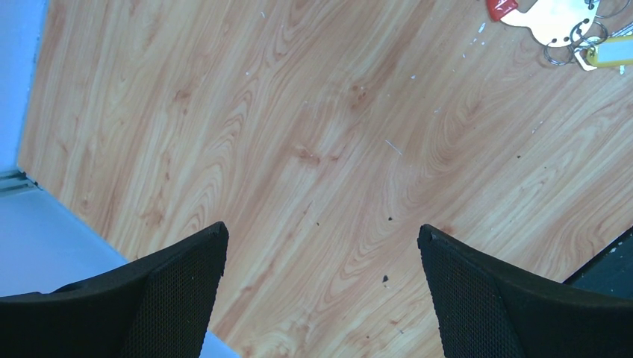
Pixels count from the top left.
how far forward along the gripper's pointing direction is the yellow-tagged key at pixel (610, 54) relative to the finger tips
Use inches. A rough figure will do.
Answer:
About 7 inches along the axis.
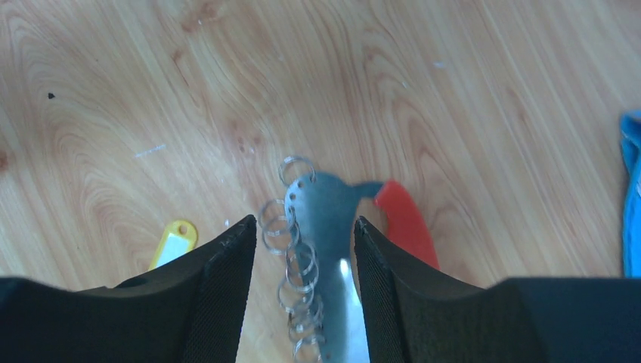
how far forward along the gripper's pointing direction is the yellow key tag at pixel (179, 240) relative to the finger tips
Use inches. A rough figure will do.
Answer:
About 1 inch along the axis.
